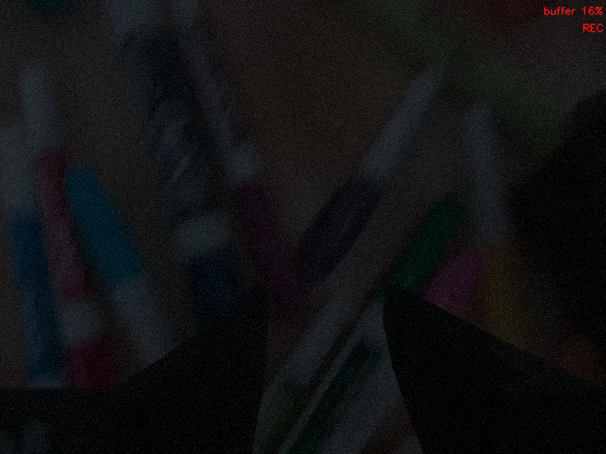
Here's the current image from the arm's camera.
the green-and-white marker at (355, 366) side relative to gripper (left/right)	right
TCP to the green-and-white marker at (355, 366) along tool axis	1 cm
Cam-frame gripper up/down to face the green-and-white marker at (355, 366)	down
